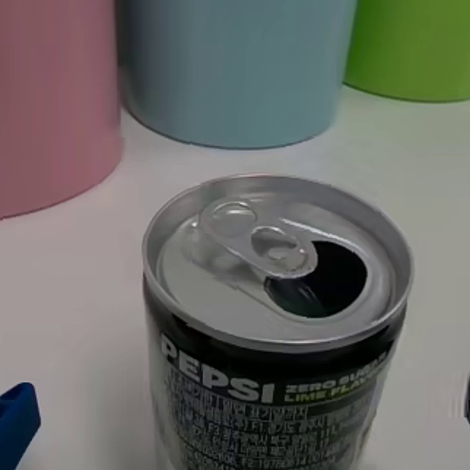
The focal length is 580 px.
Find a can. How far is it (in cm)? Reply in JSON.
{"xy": [275, 407], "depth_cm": 10.1}
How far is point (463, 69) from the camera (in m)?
0.42
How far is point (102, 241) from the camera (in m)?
0.28
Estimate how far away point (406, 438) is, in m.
0.19
